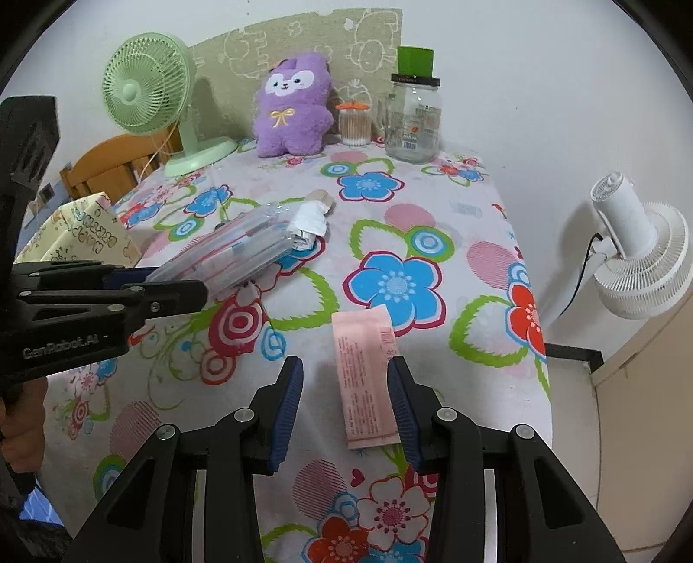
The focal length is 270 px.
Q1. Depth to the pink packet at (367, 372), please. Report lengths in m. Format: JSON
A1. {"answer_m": 0.157}

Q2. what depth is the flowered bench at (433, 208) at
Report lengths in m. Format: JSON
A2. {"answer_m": 0.276}

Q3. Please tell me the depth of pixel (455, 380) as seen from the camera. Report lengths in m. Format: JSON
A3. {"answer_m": 0.151}

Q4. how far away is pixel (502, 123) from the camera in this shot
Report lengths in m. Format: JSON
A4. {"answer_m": 0.364}

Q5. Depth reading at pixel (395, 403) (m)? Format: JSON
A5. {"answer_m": 0.102}

